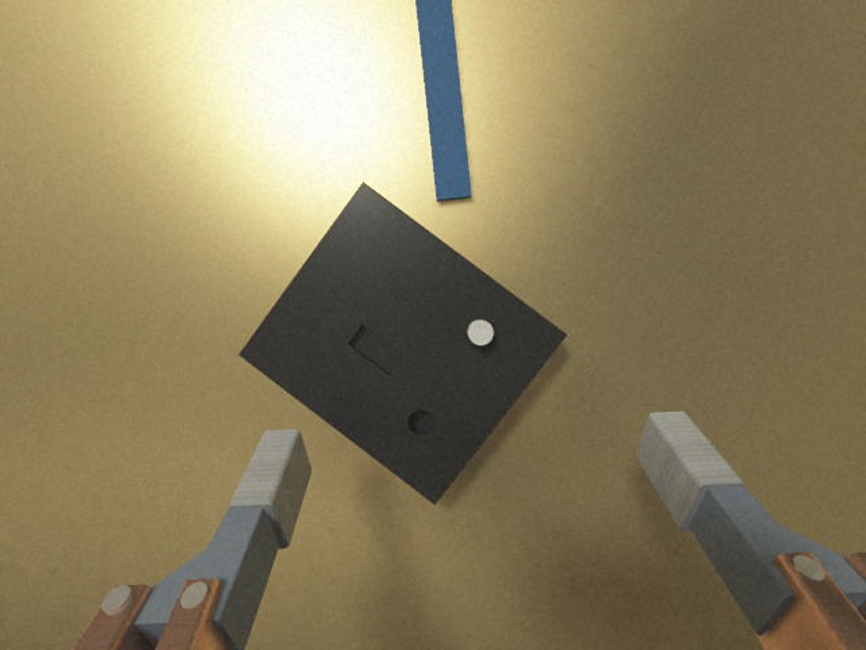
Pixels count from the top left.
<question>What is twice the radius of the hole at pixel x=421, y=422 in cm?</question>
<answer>1.0 cm</answer>
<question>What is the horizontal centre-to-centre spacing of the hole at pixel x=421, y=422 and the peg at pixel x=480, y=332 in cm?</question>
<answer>4.1 cm</answer>
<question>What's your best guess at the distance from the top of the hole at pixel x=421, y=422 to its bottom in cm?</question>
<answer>0.6 cm</answer>
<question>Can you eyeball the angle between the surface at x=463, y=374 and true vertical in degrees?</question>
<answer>90°</answer>
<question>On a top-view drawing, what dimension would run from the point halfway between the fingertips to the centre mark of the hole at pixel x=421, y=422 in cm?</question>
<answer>1.8 cm</answer>
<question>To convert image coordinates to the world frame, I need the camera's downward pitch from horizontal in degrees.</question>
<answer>87°</answer>
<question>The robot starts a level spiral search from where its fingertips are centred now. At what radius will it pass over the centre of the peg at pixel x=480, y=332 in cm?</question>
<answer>3.3 cm</answer>
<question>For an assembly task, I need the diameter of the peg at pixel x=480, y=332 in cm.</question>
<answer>0.9 cm</answer>
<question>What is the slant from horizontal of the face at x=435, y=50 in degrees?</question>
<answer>0°</answer>
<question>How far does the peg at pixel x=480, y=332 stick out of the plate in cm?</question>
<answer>0.6 cm</answer>
